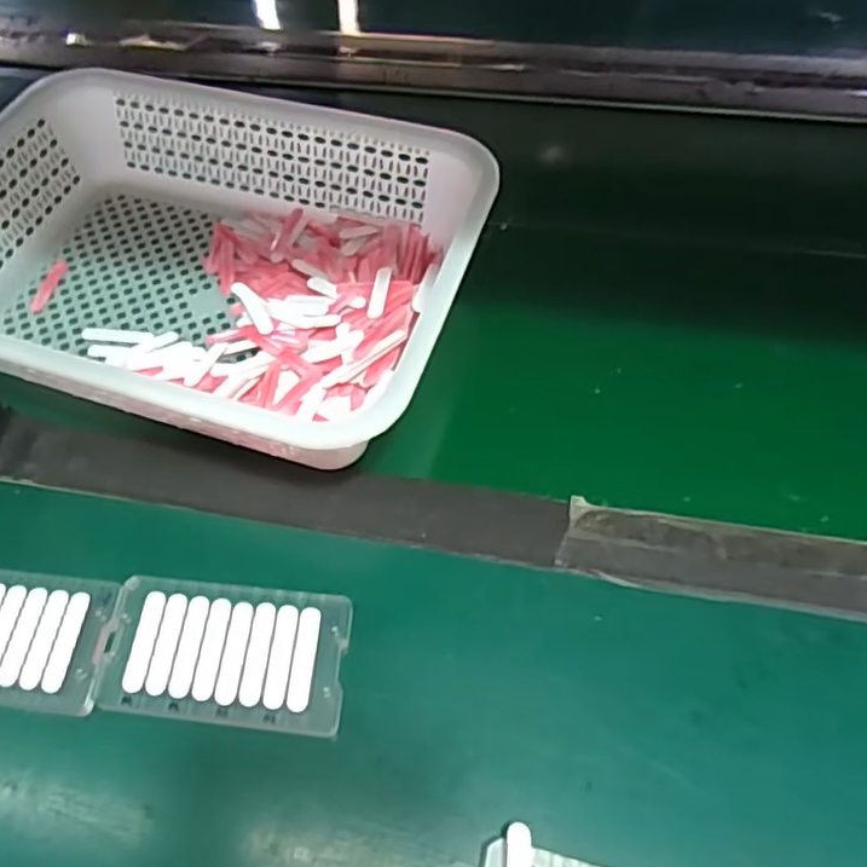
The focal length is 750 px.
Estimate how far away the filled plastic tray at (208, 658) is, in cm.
38.5
